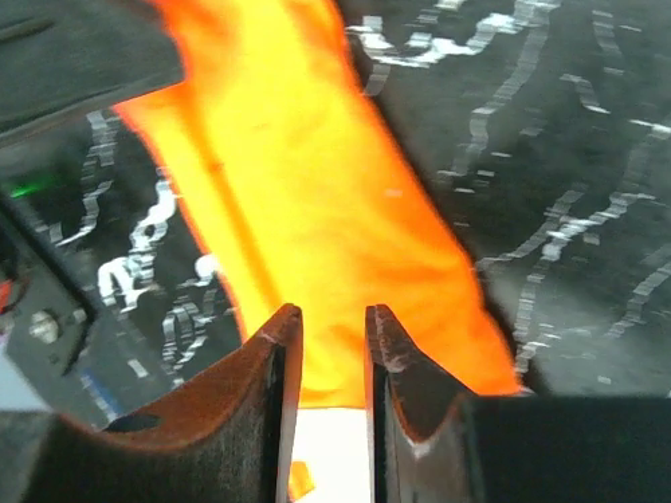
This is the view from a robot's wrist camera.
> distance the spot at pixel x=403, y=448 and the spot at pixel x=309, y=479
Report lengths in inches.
~6.9 in.
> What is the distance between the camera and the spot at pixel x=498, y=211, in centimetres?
~18.3 cm.
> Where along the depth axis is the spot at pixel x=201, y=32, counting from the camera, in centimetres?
~19.0 cm.
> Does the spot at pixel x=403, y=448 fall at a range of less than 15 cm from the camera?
Yes.
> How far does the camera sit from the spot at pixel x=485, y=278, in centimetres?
~19.2 cm.
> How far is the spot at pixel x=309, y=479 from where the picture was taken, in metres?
~0.224 m.
